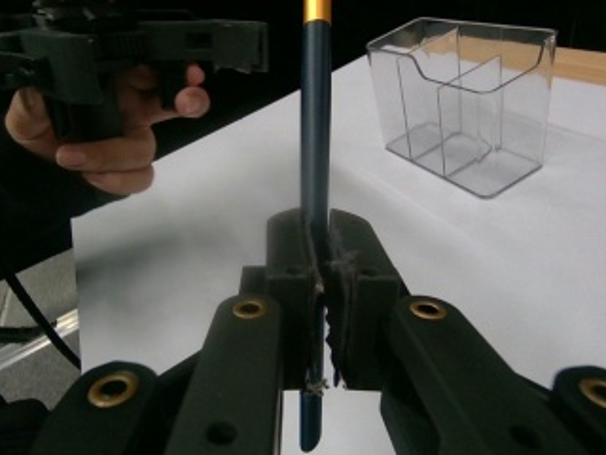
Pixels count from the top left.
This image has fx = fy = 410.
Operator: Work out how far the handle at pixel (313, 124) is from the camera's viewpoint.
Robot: Approx. 0.088 m.
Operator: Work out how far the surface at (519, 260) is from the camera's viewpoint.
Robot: Approx. 0.265 m.
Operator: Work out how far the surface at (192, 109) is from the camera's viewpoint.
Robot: Approx. 0.229 m.
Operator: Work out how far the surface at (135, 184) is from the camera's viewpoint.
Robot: Approx. 0.258 m.
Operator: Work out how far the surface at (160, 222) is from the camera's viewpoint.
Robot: Approx. 0.419 m.
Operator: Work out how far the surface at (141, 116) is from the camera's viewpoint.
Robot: Approx. 0.259 m.
